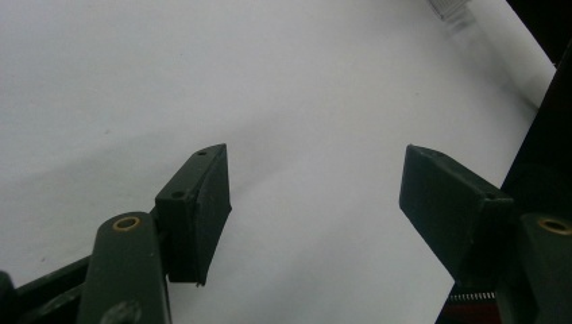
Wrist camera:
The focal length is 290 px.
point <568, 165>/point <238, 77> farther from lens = point <568, 165>
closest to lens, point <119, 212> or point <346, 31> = point <119, 212>
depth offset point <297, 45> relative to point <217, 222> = 0.111 meters
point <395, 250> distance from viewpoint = 0.181 meters
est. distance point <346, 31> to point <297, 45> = 0.056 meters
